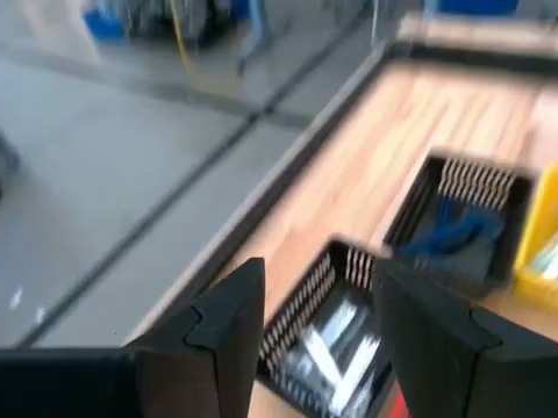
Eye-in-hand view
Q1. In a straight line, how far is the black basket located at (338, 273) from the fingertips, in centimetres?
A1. The black basket located at (338, 273) lies roughly 29.8 cm from the fingertips.

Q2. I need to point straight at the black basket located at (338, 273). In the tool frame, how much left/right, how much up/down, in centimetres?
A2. To line the gripper up with the black basket located at (338, 273) in its own frame, it should move 4.4 cm right and 14.1 cm down.

